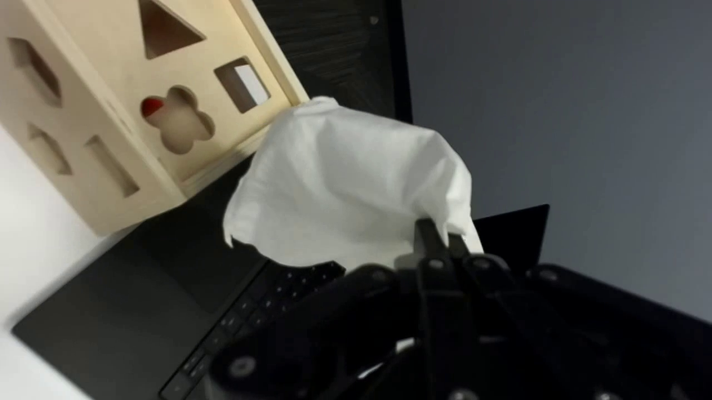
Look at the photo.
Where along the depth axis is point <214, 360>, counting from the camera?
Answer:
Approximately 8.8 cm.
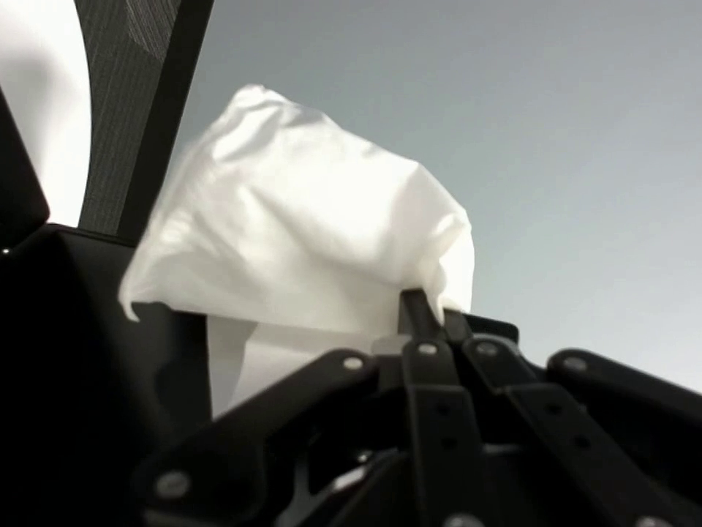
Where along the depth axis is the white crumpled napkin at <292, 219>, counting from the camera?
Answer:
Approximately 16.5 cm.
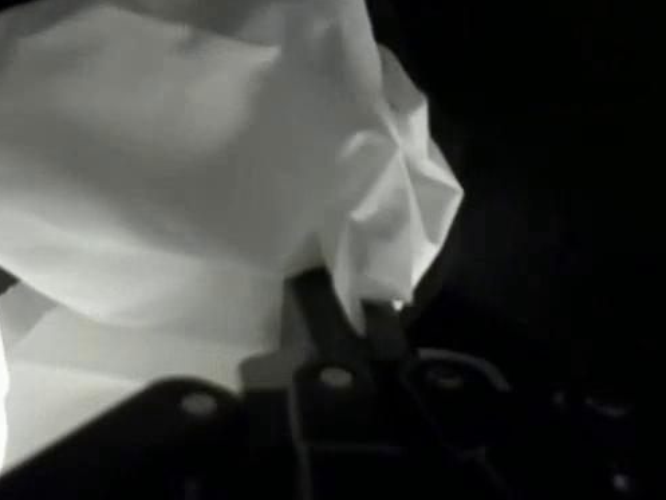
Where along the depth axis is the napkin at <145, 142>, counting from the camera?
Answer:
Approximately 16.4 cm.
